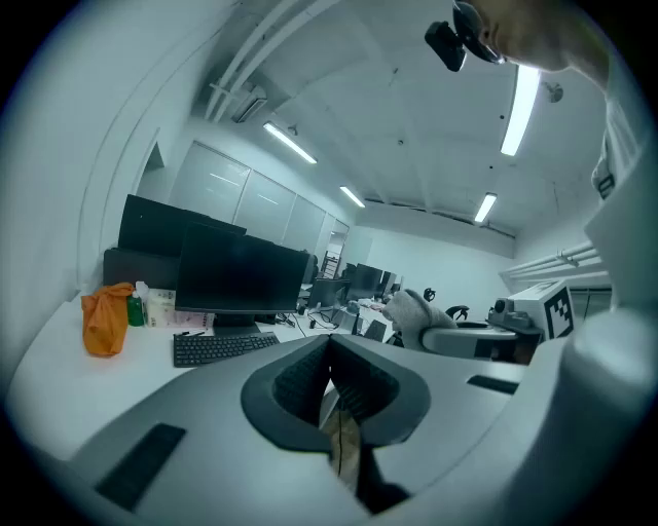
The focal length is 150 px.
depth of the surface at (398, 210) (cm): 488
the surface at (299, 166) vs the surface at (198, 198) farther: surface at (299, 166)
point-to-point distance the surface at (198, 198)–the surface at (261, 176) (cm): 128
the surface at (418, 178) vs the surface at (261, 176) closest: surface at (261, 176)
